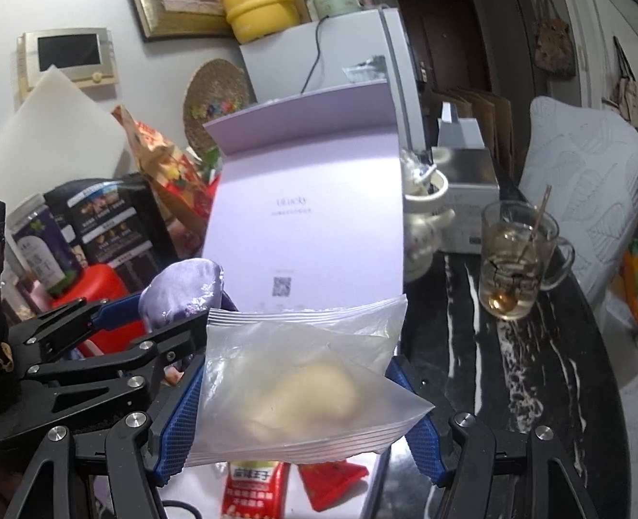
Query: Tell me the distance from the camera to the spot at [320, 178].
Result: 29.7 centimeters.
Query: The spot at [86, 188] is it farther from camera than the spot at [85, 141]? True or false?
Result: False.
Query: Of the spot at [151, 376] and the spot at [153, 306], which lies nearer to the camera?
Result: The spot at [151, 376].
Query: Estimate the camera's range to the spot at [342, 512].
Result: 16.3 centimeters.
